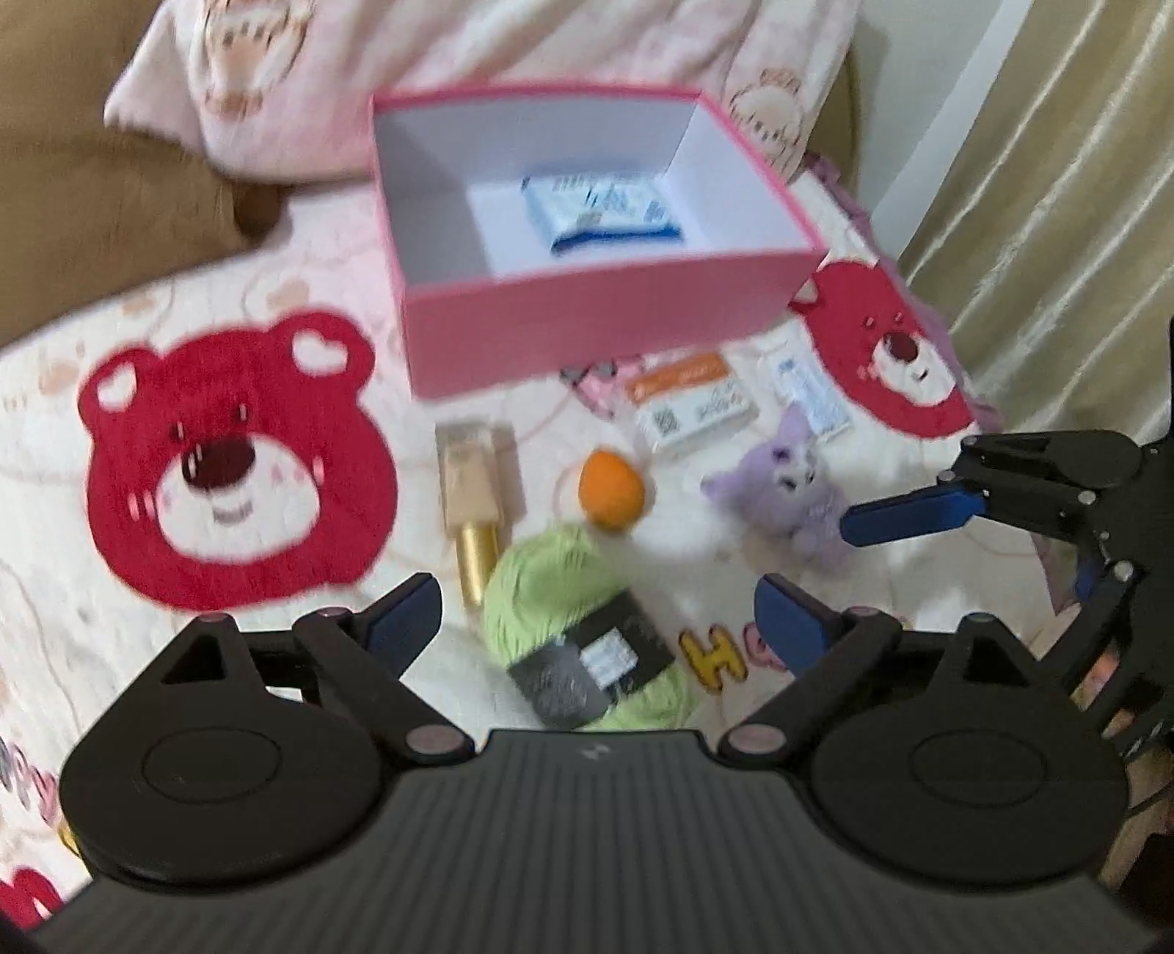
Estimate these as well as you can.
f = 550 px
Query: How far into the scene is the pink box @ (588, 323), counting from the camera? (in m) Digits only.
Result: 0.318
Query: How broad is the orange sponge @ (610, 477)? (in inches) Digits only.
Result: 1.8
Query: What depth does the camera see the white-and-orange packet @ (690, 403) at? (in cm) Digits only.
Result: 35.2
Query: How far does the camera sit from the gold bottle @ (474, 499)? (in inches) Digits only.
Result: 11.8
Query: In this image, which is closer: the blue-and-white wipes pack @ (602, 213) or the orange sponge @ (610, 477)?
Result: orange sponge
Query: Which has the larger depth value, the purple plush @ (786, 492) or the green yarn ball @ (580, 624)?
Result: purple plush
